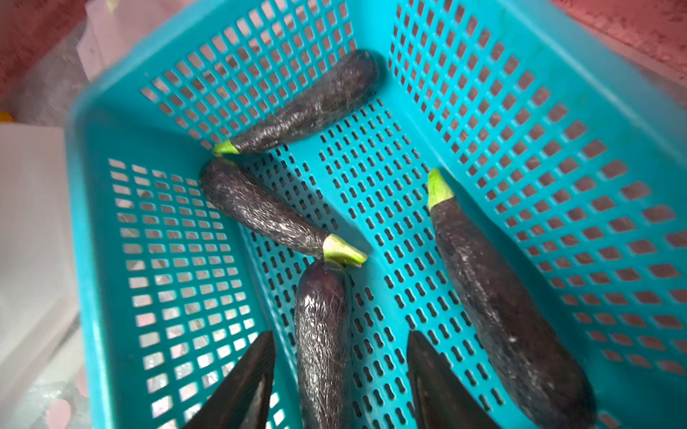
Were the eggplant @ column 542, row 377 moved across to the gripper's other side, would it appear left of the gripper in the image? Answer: yes
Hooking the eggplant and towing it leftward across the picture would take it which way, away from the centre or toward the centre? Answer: toward the centre
